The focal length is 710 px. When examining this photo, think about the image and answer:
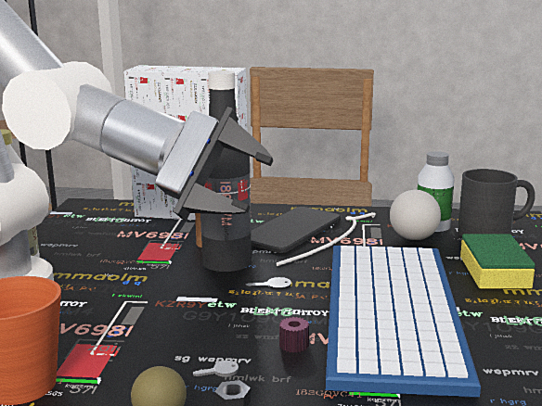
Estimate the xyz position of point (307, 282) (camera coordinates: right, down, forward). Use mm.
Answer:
(42, 91, 812)

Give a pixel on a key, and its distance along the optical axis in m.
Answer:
(220, 369), 0.634 m

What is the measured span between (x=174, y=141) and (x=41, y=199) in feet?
0.627

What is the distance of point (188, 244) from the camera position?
3.037 ft

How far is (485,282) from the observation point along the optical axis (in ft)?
2.573

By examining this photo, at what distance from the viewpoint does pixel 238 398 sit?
1.883ft

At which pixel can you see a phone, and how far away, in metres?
(292, 229), 0.951 metres

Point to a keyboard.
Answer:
(395,325)

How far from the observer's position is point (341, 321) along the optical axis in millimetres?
687

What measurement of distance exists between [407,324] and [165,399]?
0.830 feet

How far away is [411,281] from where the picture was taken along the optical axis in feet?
2.532

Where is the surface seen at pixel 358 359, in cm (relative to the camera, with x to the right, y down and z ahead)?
(7.8, 13.9, 62.7)

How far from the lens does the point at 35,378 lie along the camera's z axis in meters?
0.592

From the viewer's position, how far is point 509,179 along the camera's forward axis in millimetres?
943

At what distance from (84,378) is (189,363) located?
0.303 ft

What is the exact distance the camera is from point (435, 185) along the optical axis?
940mm
